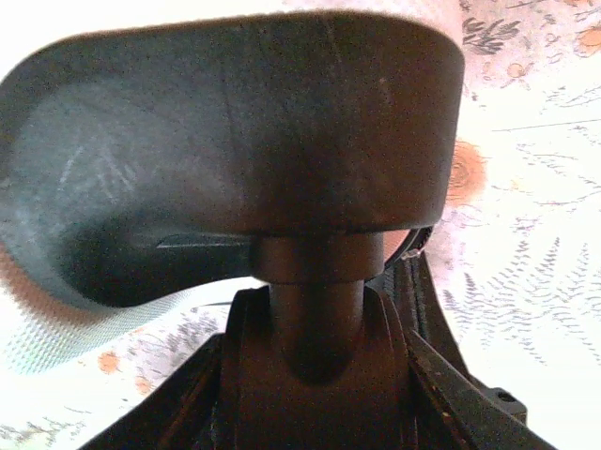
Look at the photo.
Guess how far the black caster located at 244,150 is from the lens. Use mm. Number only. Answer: 58
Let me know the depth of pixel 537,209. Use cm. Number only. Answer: 25
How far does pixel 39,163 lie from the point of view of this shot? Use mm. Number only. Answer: 64
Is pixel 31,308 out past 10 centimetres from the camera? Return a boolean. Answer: false
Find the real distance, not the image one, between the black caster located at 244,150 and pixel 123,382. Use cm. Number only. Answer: 33
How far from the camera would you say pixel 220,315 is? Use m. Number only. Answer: 0.30
